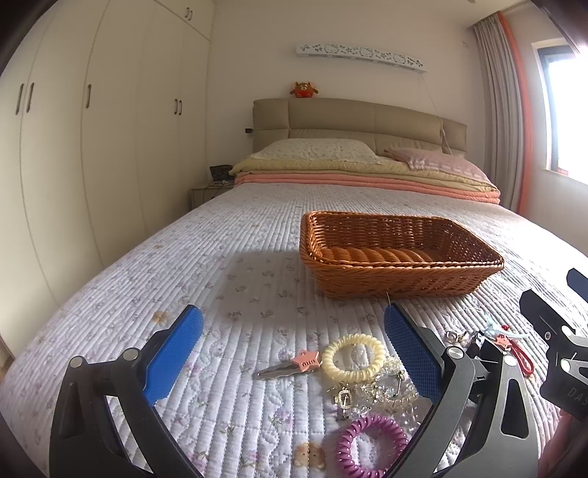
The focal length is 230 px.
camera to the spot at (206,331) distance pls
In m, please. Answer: ~0.21 m
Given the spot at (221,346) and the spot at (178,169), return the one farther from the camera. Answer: the spot at (178,169)
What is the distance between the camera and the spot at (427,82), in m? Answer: ~1.40 m
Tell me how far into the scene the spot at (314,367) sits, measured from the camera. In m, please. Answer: ~0.16 m
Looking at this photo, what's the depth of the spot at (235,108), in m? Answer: ~1.70 m
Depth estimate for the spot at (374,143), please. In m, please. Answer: ~1.53 m
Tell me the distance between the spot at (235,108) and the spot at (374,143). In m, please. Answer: ~1.23 m
